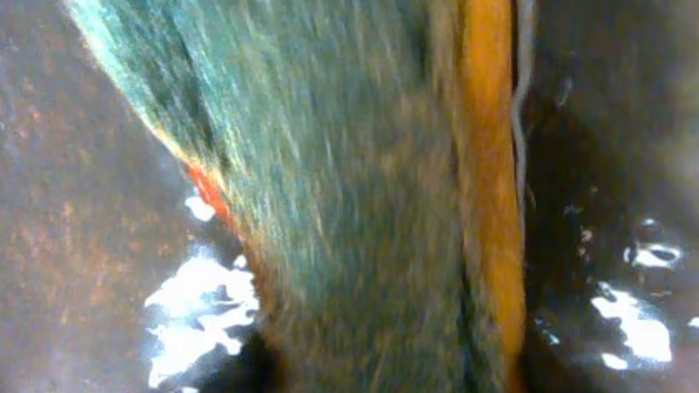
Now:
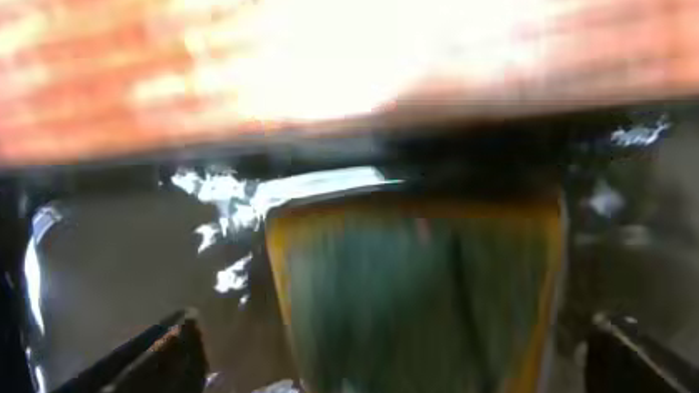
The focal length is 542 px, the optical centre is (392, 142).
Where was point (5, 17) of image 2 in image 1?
out of view
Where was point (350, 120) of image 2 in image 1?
out of view
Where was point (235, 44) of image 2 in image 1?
out of view
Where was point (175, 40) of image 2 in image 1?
out of view
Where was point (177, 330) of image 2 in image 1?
on the gripper
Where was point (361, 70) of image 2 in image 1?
out of view
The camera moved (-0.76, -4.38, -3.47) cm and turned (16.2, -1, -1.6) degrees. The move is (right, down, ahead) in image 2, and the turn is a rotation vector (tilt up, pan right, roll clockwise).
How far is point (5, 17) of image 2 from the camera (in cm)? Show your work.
Match in image 1: out of view, so can't triangulate
Estimated depth: about 12.6 cm
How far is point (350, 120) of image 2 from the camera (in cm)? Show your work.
Match in image 1: out of view, so can't triangulate
Estimated depth: about 12.0 cm
